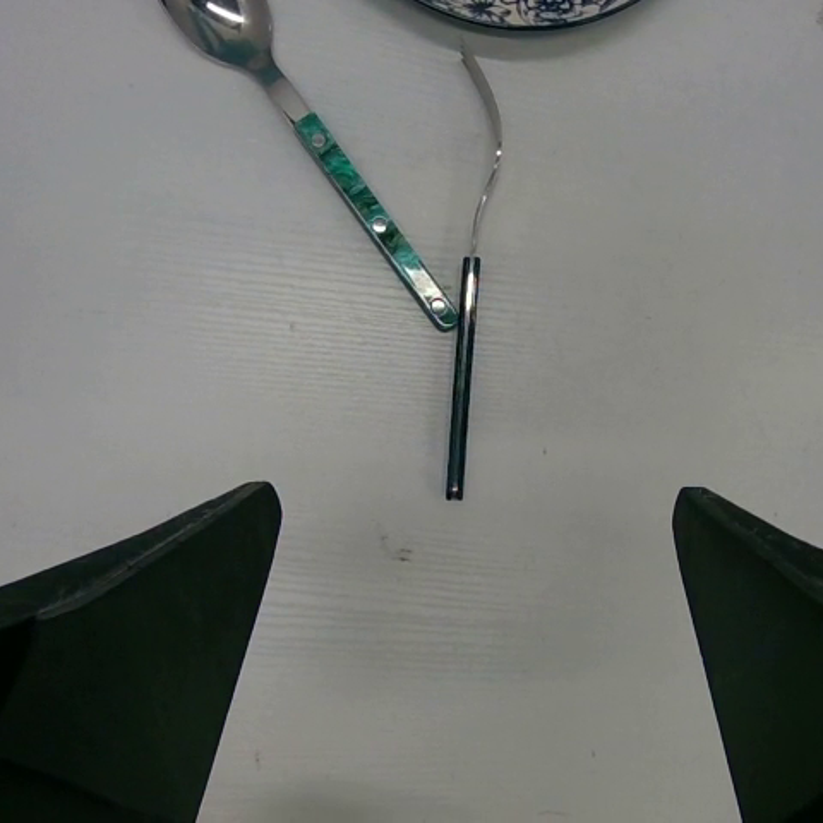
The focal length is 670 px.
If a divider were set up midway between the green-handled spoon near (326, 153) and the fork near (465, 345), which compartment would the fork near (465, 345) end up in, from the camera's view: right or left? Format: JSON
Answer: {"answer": "right"}
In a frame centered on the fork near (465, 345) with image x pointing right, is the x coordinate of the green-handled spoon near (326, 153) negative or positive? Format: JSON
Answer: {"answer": "negative"}
